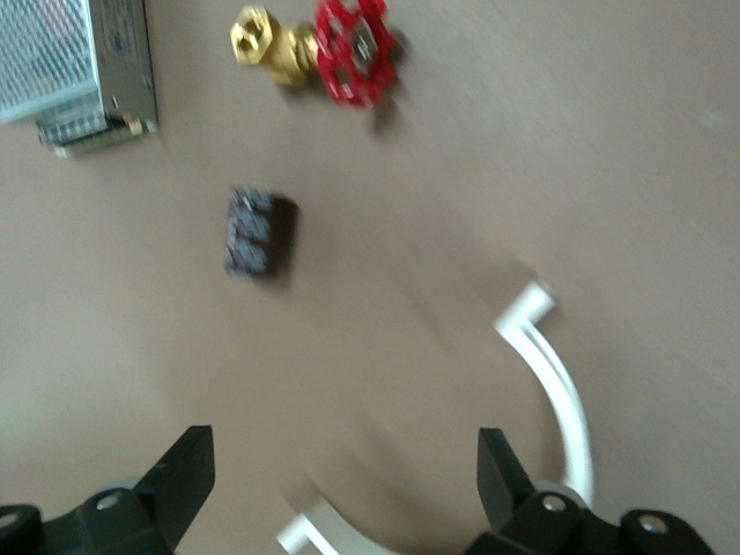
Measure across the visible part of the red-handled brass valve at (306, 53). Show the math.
Physical span ~ 7.7 cm
Opposite edges: (235, 53), (391, 53)
Span in the image = 391 - 235 = 156 px
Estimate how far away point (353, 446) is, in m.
0.252
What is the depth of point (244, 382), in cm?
27.9
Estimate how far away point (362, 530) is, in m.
0.255
